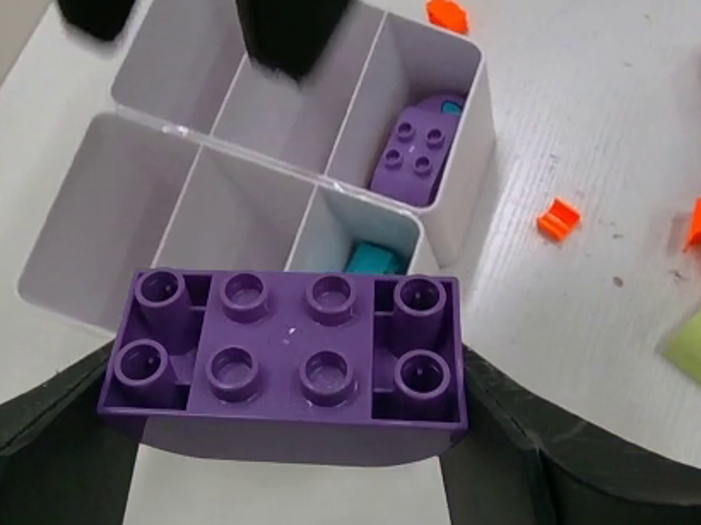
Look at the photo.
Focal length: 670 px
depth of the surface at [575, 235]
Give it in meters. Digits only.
0.354

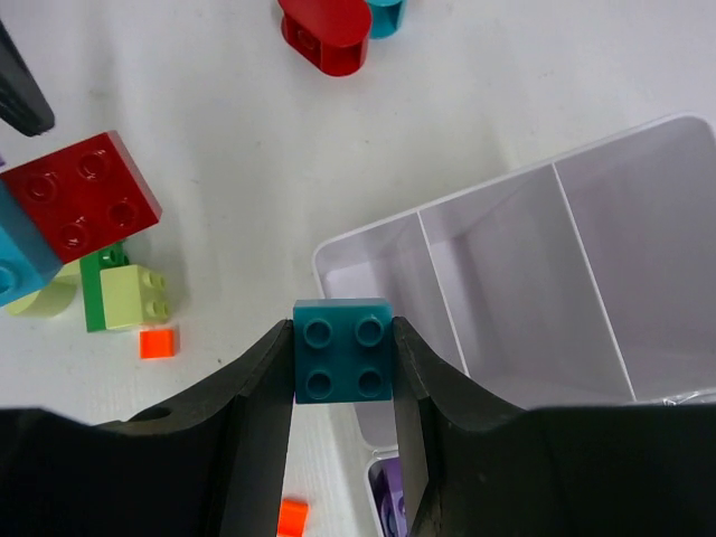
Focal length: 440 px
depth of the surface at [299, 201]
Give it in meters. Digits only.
0.274

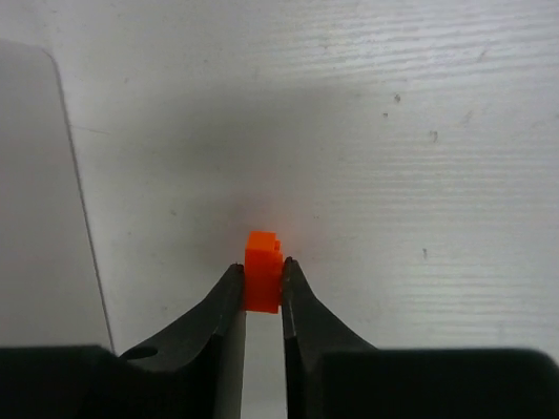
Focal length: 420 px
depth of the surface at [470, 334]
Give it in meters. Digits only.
0.163

